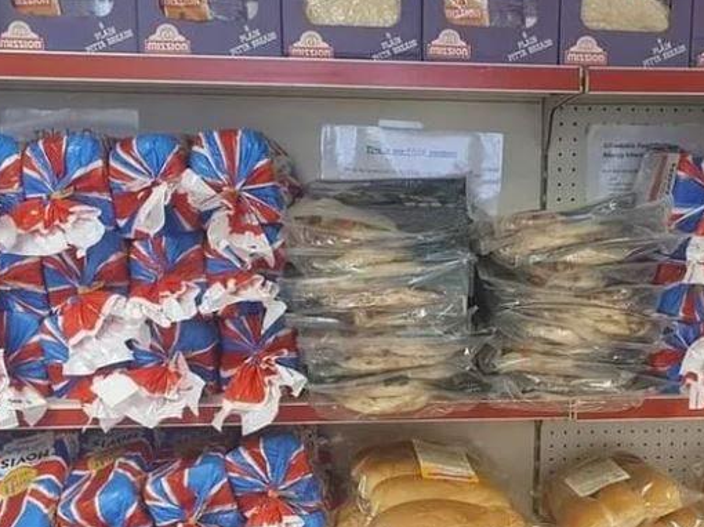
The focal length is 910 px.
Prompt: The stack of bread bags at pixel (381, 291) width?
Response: around 227 millimeters

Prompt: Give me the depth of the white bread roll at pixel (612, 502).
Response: around 1250 millimeters

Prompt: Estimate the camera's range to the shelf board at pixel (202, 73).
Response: around 1039 millimeters

